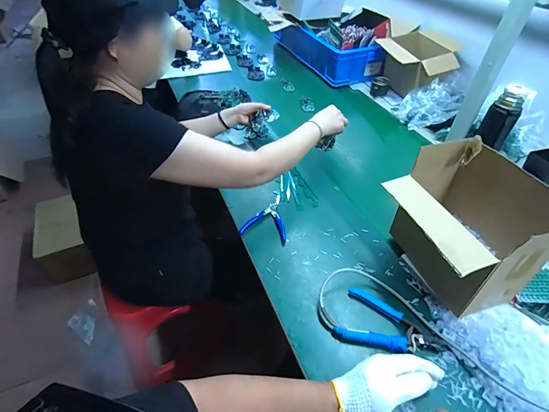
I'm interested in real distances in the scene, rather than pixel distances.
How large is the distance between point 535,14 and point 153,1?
3.277 ft

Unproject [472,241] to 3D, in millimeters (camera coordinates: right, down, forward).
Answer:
(315, 56, 505)

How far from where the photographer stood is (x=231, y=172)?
67.5 centimetres

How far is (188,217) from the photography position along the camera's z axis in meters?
0.843

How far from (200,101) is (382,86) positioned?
677 millimetres

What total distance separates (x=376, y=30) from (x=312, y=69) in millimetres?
292

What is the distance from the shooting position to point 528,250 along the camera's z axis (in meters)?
0.475

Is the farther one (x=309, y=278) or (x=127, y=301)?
(x=127, y=301)

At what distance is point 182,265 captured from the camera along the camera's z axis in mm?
872

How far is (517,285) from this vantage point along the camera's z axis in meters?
0.555

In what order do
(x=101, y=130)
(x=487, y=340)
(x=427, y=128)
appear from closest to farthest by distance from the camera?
(x=487, y=340)
(x=101, y=130)
(x=427, y=128)

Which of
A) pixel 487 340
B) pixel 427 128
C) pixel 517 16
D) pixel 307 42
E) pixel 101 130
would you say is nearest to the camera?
pixel 487 340

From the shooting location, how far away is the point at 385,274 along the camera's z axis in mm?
668

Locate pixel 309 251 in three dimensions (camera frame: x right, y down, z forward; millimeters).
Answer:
(77, 101, 708)

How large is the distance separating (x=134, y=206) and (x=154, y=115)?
0.740 ft

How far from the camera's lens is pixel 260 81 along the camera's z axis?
1.337 metres

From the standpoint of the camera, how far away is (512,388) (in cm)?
49.4

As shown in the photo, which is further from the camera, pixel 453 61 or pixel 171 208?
pixel 453 61

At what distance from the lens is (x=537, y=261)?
51.0cm

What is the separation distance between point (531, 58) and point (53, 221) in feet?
5.967

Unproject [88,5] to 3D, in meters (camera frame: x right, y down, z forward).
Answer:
(-0.304, -0.328, 0.521)

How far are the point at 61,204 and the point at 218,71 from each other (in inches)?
35.09

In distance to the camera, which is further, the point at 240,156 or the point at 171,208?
the point at 171,208
